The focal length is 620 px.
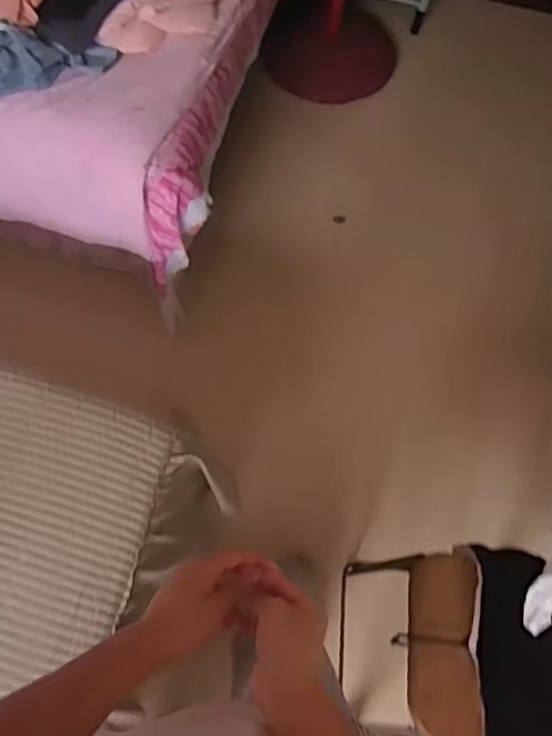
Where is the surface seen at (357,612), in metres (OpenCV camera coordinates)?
(0.178, 0.546, 1.375)

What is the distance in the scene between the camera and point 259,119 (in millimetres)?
2145

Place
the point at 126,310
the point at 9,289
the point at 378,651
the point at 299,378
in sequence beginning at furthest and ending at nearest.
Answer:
the point at 299,378
the point at 126,310
the point at 9,289
the point at 378,651

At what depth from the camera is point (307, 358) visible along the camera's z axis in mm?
2161

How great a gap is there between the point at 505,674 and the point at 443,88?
1888mm

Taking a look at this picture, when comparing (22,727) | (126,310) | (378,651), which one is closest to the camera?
(22,727)

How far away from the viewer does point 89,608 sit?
2.996 ft

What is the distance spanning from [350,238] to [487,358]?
620 mm

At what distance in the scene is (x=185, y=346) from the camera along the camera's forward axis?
204.5cm

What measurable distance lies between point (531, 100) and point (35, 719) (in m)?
2.29

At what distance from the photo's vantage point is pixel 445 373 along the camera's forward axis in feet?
6.79

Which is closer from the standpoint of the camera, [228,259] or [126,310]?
[126,310]

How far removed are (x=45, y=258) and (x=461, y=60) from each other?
1.54 meters

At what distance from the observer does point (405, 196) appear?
7.250ft

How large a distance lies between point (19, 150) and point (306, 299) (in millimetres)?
1107

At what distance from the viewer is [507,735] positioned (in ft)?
3.03

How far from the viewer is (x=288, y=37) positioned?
2.12 m

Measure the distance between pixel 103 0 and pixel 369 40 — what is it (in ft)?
3.92

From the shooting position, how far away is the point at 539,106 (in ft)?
6.97

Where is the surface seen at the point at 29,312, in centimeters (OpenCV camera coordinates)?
(-71.9, -16.0, 173.9)

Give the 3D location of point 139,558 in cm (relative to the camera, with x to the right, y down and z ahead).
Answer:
(-22.5, 31.2, 98.1)

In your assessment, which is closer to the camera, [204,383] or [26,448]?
[26,448]
